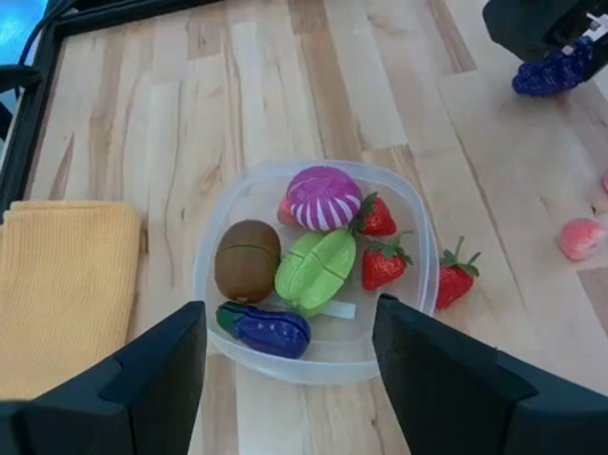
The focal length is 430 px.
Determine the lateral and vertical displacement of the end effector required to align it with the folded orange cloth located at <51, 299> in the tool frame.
17.7cm to the left, 11.3cm down
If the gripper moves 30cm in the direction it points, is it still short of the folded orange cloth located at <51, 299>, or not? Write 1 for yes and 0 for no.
0
